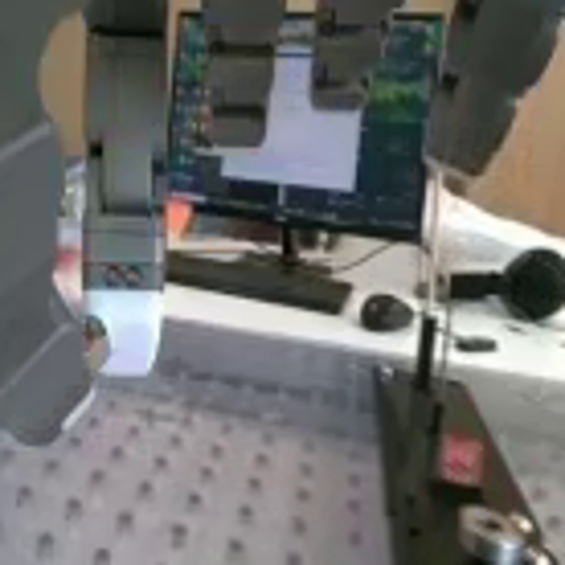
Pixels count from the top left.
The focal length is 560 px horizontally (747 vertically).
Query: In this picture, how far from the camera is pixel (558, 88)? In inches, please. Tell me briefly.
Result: Depth: 97 inches.
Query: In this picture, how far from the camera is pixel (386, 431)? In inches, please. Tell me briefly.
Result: Depth: 14 inches.
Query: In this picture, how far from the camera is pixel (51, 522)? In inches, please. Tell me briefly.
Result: Depth: 9 inches.
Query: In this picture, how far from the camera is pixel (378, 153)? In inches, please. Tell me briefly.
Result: Depth: 44 inches.
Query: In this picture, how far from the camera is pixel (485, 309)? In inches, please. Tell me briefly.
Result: Depth: 42 inches.
